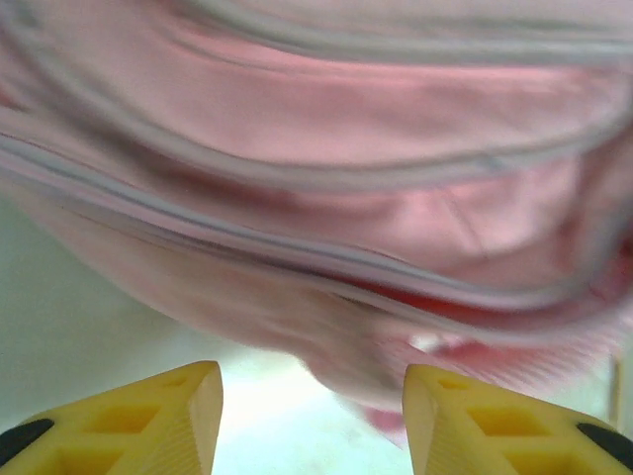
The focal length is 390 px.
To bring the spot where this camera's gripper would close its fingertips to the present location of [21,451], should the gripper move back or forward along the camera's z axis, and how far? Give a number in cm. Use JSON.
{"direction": "back", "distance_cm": 3.7}

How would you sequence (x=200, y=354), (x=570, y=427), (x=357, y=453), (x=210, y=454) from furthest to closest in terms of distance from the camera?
(x=357, y=453) → (x=200, y=354) → (x=210, y=454) → (x=570, y=427)

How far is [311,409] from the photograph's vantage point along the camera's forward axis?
0.149m

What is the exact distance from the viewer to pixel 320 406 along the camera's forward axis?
0.151 meters

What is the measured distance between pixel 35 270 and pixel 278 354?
0.269 ft

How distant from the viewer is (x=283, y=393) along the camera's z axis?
14.4cm

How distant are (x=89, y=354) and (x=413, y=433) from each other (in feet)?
0.315

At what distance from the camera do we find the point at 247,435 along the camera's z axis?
0.139m

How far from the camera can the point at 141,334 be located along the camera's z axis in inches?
4.87

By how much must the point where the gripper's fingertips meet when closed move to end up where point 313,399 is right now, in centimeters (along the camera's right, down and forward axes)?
(0.0, 2.7, 5.6)

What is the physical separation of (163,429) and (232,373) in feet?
0.248

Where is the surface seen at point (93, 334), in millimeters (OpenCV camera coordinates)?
(-66, 29, 118)

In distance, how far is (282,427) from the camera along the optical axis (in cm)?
14.4

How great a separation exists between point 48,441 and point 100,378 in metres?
0.066

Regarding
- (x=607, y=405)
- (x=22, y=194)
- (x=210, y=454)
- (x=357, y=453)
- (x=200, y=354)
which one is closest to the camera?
(x=210, y=454)

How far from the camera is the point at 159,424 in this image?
0.064 metres

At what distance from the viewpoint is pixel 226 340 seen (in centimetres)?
13.5

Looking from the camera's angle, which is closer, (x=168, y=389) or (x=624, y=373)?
(x=168, y=389)

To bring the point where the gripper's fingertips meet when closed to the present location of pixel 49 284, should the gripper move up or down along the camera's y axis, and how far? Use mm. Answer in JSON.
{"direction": "up", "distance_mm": 21}

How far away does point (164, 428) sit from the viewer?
6.3cm

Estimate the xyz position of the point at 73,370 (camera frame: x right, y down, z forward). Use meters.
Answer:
(-0.071, 0.039, 0.116)

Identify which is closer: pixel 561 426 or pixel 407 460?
pixel 561 426

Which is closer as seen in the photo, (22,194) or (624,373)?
(22,194)

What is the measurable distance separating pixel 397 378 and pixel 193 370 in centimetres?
6.5

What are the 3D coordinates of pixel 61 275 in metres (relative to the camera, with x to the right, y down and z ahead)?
(-0.074, 0.010, 0.114)

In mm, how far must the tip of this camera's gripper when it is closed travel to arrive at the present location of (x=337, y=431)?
74

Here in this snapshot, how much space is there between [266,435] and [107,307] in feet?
0.238
